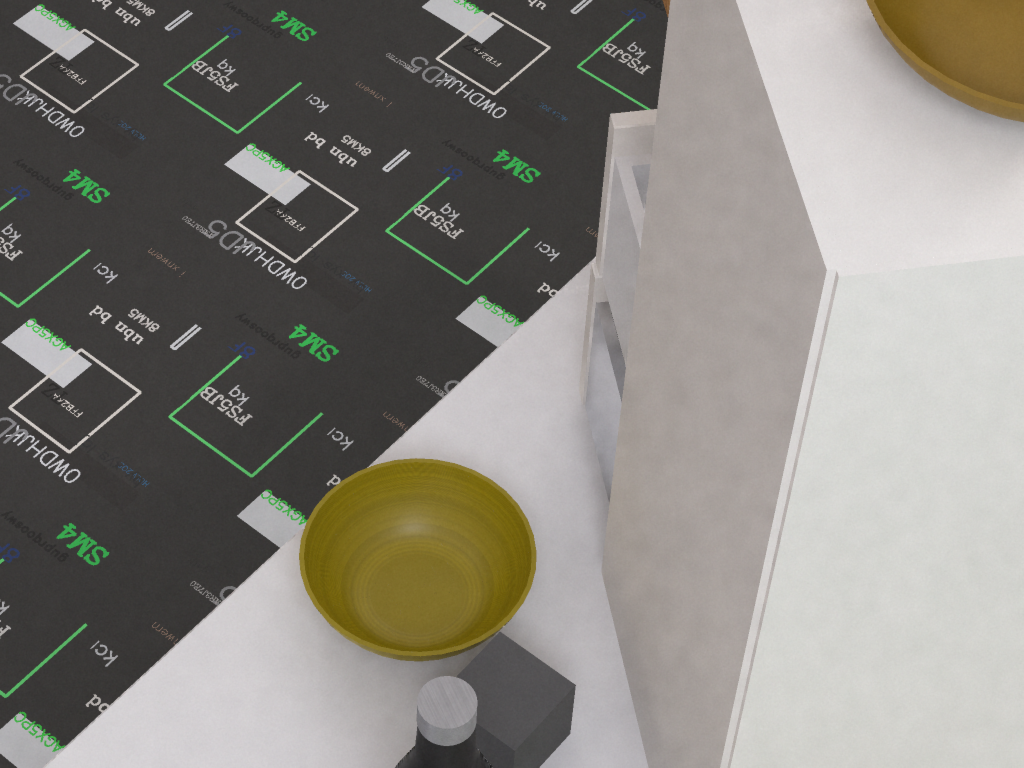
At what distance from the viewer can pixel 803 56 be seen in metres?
1.02

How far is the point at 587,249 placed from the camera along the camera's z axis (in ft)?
8.24

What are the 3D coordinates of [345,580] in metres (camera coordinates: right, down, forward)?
(-0.103, 0.122, 1.519)

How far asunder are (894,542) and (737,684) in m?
0.13

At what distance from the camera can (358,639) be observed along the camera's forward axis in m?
1.45

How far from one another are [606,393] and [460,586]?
15.1cm

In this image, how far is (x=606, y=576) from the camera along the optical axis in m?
1.52

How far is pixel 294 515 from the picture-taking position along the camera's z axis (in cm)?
229.6

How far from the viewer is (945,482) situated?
3.517 feet

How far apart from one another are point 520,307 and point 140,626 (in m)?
0.52

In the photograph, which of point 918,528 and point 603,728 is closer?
point 918,528

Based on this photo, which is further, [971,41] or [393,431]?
[393,431]

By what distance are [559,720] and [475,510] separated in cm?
16.2

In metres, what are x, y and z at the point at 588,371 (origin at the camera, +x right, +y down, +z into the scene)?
(0.049, -0.008, 1.582)

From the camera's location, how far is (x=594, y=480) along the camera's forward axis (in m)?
1.58

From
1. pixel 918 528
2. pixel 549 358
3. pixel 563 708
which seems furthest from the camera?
pixel 549 358

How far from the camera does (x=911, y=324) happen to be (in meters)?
0.98

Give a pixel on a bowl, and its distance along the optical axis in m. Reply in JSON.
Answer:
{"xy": [417, 558], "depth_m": 1.538}
